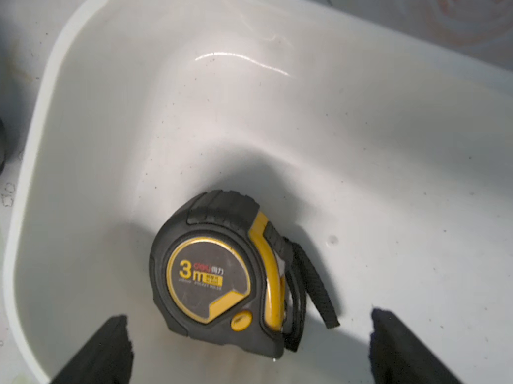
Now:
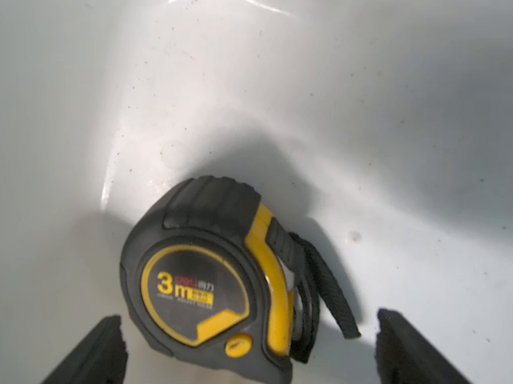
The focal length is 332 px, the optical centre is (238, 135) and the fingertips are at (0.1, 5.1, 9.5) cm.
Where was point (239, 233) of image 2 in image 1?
[244, 227]
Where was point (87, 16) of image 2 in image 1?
[139, 70]
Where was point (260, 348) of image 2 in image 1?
[259, 322]
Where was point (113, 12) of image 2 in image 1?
[155, 67]
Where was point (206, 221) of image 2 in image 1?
[220, 218]
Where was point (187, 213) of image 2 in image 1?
[205, 212]
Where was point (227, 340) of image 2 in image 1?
[233, 315]
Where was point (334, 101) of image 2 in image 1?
[314, 133]
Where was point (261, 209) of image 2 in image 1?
[259, 215]
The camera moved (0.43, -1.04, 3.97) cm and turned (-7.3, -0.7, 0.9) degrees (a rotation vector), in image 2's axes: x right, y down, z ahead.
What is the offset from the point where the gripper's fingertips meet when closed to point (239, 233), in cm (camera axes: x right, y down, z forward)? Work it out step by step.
In image 1: (244, 227)
Lens distortion: small
Corrected for the turn = (244, 227) rotated by (7.3, 0.7, -0.9) degrees = (249, 183)
Parallax in y = 183 - 233 = -50 px
Pixels from centre = 183 - 135 = 48 px
Depth = (focal length × move down - pixels from centre × move ahead) / parallax = (332 × (-1.04) - 48 × 3.97) / (-50) = (-345.28 - 190.56) / (-50) = -535.84 / (-50) = 10.7 cm
Right of the camera ≈ 0.0 cm
Down from the camera ≈ 3.0 cm
From the fingertips = (right, down, depth) - fingertips = (0.0, 3.0, 10.7) - (0.1, 5.1, 9.5) = (-0.1, -2.1, 1.2) cm
Between the fingers? no
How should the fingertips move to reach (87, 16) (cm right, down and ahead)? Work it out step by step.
In image 1: (139, 70)
Lens distortion: small
Corrected for the turn = (139, 70) rotated by (7.3, 0.7, -0.9) degrees = (139, 27)
Parallax in x = 139 - 87 = 52 px
Pixels from centre = 139 - 238 = -99 px
Depth = (focal length × move right - pixels from centre × move ahead) / parallax = (332 × 0.43 - (-99) × 3.97) / 52 = (142.76 - (-393.03)) / 52 = 535.79 / 52 = 10.3 cm
Right of the camera ≈ -4.7 cm
Down from the camera ≈ -3.5 cm
From the fingertips = (right, down, depth) - fingertips = (-4.7, -3.5, 10.3) - (0.1, 5.1, 9.5) = (-4.8, -8.6, 0.8) cm
Between the fingers? no
